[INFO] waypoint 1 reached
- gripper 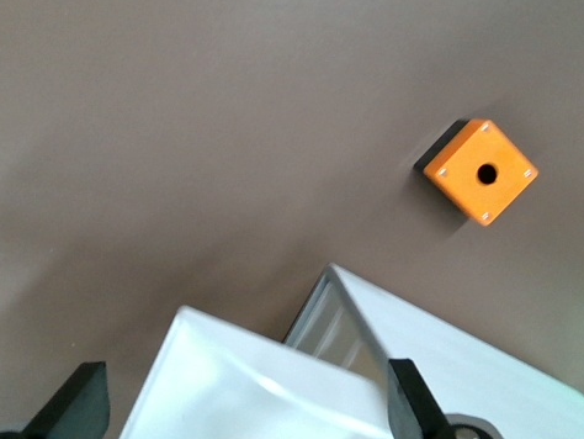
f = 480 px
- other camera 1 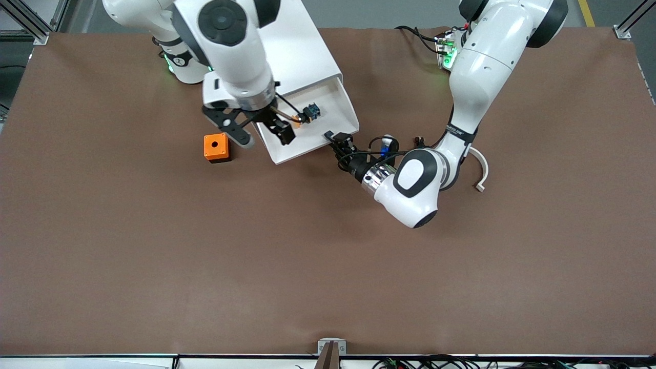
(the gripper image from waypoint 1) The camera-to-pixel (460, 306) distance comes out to 0.559 metres.
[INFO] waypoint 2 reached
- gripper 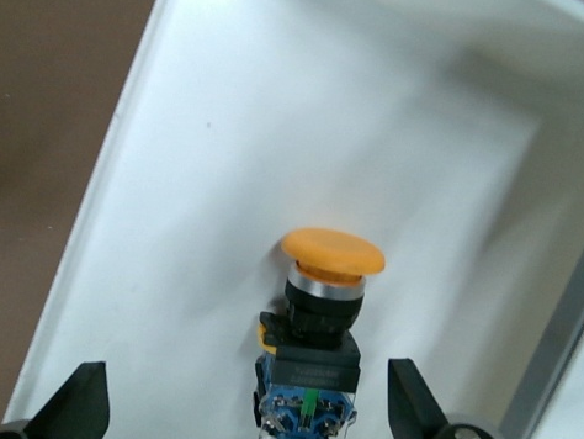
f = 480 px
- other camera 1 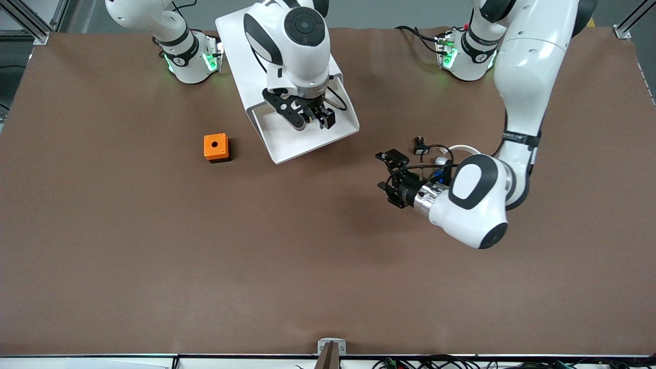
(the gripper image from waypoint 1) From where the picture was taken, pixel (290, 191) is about 0.508 metres away.
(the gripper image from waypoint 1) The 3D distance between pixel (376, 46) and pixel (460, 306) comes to 0.307 metres.
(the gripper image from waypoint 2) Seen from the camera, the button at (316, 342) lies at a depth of 0.184 metres.
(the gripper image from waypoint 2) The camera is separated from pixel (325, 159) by 0.187 metres.
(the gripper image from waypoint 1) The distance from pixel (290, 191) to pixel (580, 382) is 0.434 metres.
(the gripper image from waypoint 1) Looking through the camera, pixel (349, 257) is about 0.532 metres away.
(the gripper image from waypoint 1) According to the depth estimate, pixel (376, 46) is 0.480 metres from the camera.
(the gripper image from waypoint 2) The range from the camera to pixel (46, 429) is 0.115 metres.
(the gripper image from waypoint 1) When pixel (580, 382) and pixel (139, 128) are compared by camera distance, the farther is pixel (580, 382).
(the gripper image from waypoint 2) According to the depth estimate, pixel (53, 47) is 0.354 metres from the camera.
